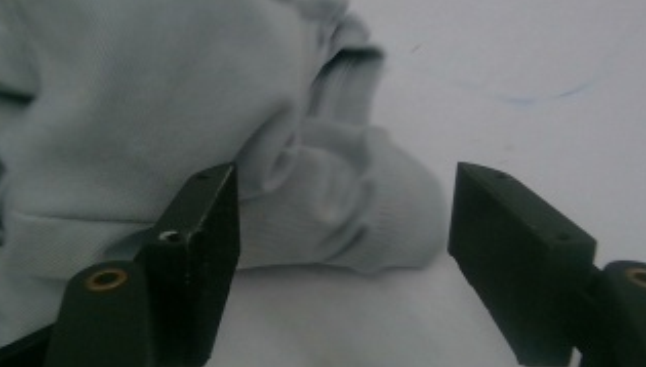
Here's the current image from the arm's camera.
Which of point 81,76 and point 552,160 is the camera farther from? -> Point 552,160, by depth.
depth from camera for point 345,136
In inches, please. -> I'd estimate 5.8 in.
What's the z-distance of point 583,292 from the camera in inches? -> 2.8 in or so.
Quick one: depth of point 443,128 in inches? -> The camera is 6.9 in from point 443,128.
